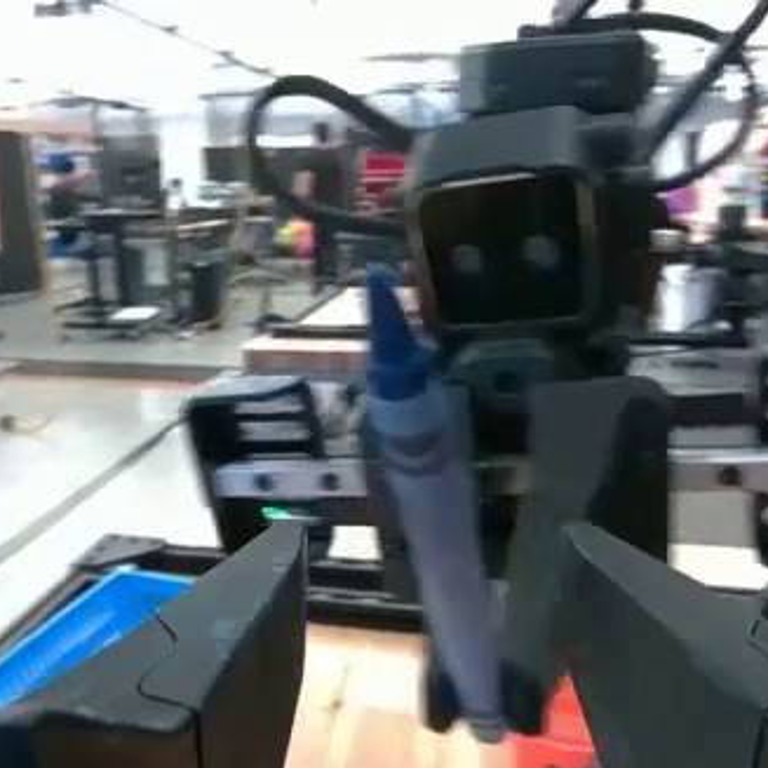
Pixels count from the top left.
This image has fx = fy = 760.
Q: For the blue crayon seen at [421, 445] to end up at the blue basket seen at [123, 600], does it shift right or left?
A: Left.
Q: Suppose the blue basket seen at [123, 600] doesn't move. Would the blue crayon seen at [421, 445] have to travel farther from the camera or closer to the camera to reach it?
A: Farther.
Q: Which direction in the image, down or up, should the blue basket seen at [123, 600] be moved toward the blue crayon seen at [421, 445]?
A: Up.
